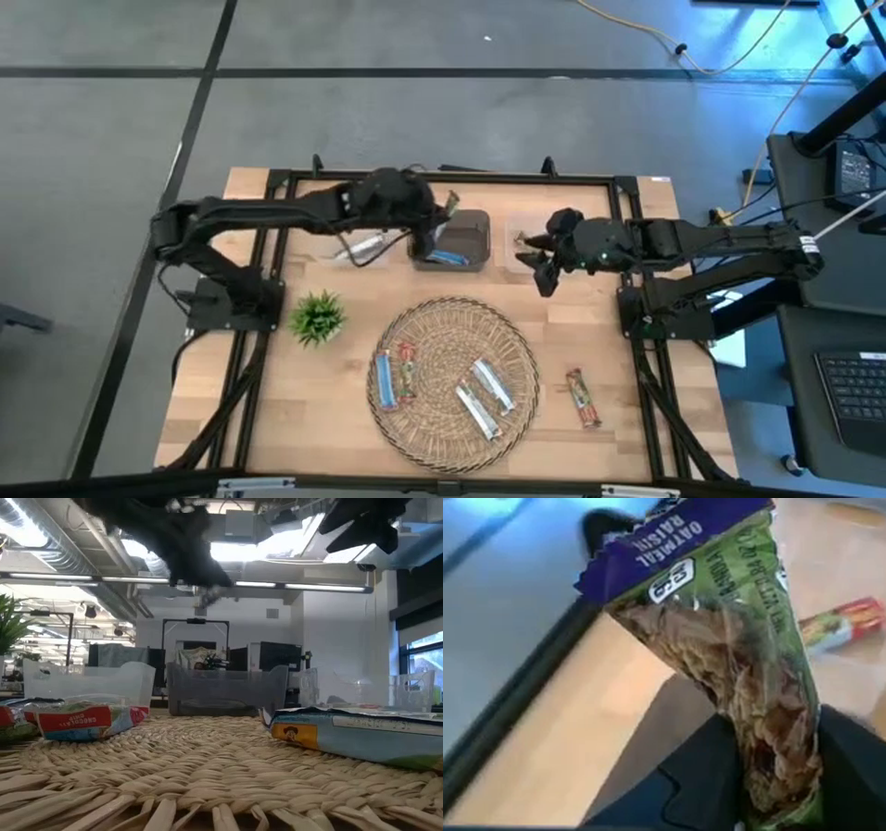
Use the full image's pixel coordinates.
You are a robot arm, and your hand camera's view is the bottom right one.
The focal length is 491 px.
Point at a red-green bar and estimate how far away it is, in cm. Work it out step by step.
Position in the image: (843, 627)
Opposite edges: (839, 605), (852, 641)
Apparent size = sqrt((852 - 839)^2 + (641 - 605)^2) = 38 px
Physical size ≈ 3.4 cm
Depth = focal length * physical size / apparent size = 491 * 3.4 / 38 = 43.9 cm
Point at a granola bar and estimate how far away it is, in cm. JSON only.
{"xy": [722, 592], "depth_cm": 9.2}
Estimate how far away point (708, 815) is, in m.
0.062
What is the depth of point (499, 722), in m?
0.383
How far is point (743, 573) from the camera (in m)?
0.092
